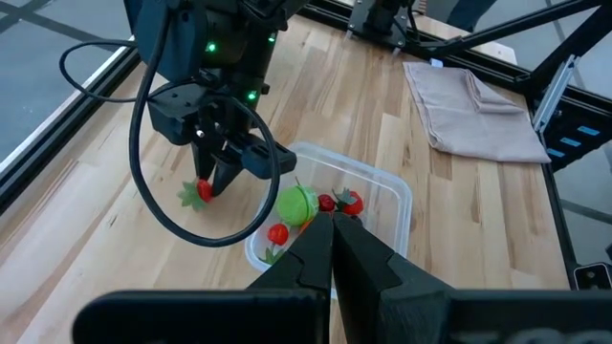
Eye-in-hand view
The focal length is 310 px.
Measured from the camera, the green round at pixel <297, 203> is 38.9 cm away.
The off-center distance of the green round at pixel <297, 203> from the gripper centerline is 2.5 cm left.
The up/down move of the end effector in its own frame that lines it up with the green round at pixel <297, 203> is 11.0 cm down.
